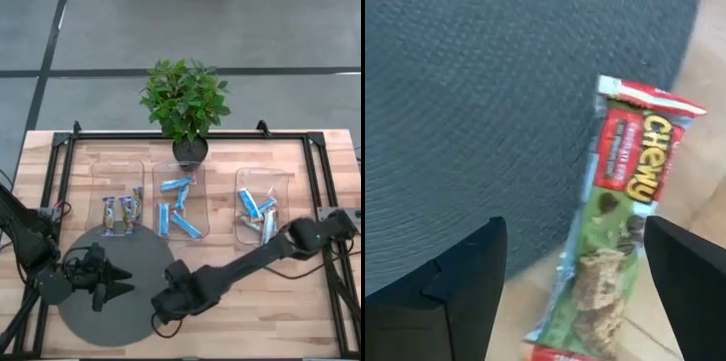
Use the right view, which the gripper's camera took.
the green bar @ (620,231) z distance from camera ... 5.0 in
